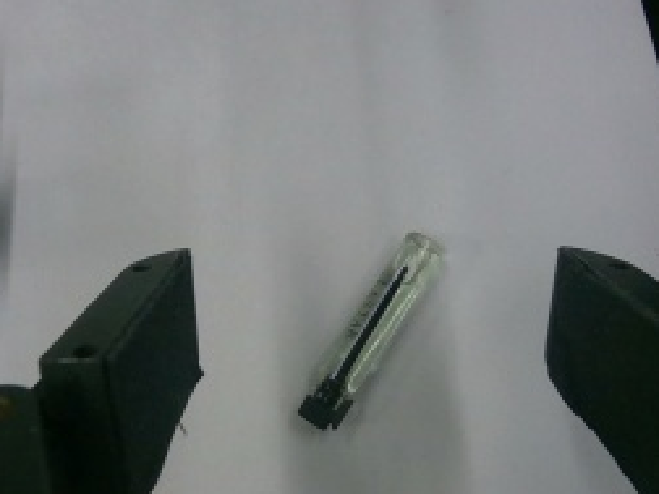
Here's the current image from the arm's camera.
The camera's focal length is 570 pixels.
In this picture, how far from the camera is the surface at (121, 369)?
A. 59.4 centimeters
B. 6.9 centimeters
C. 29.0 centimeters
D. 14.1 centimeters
B

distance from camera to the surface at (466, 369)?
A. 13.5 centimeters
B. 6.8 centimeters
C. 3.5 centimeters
A

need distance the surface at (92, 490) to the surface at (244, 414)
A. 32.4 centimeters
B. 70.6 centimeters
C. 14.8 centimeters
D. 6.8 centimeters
D

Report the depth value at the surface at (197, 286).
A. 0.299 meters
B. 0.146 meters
B

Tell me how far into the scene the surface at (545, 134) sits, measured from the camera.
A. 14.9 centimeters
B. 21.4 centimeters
A

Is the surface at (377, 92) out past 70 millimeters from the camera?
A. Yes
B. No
A

